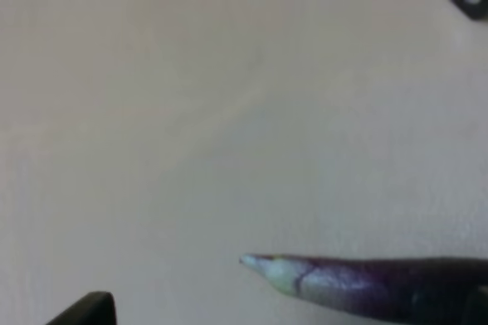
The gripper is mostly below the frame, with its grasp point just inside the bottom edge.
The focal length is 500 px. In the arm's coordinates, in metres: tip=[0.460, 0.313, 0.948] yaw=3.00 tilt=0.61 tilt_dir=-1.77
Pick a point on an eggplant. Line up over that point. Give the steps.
Eggplant: pixel (382, 287)
Spot straight below the gripper: (266, 314)
Gap right in the picture ≈ 0.063 m
Gap up in the picture ≈ 0.014 m
Picture right, in the arm's axes = (cos(yaw), sin(yaw)) = (cos(3.00), sin(3.00)) = (-0.990, 0.141)
Picture up, in the arm's axes = (-sin(yaw), cos(yaw)) = (-0.141, -0.990)
Move = gap right × picture right + gap up × picture up = 0.063 × (-0.990, 0.141) + 0.014 × (-0.141, -0.990) = (-0.064, -0.005) m
Target = tip + move = (0.460, 0.313) + (-0.064, -0.005) = (0.396, 0.308) m
Distance to move = √((-0.064)² + (-0.005)²) = 0.064 m
Lined up before the move (within 0.02 m)? 0.064 ≥ 0.02, so no
